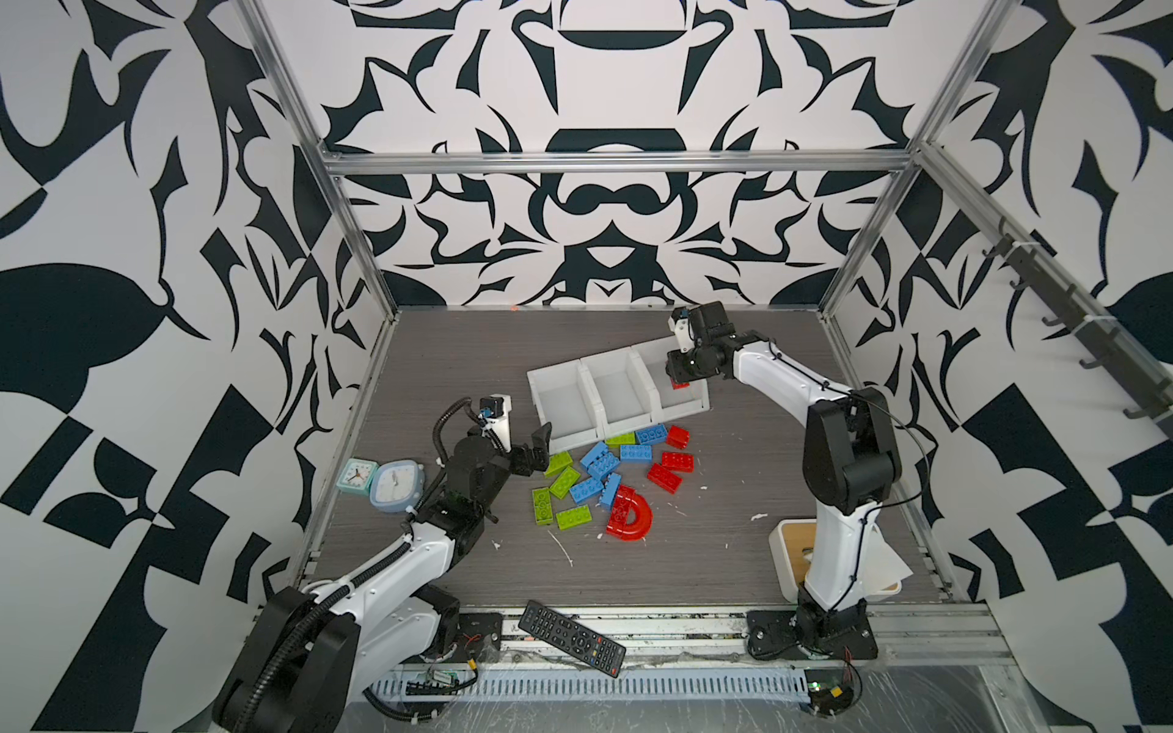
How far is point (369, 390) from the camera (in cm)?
112.2
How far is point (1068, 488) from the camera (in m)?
0.659
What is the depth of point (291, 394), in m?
0.888
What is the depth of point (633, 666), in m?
0.734
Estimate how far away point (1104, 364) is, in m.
0.584
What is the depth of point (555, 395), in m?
1.042
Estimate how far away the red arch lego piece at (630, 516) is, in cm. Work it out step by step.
Endpoints: (624, 540), (637, 493)
Actual span ~ 9.0 cm
Span in the image = sqrt((637 - 624)**2 + (540 - 493)**2) = 49 px
Focal length ~ 460 px
Depth = focal length * actual span / span in the image = 460 * 9.0 / 49 = 84.5 cm
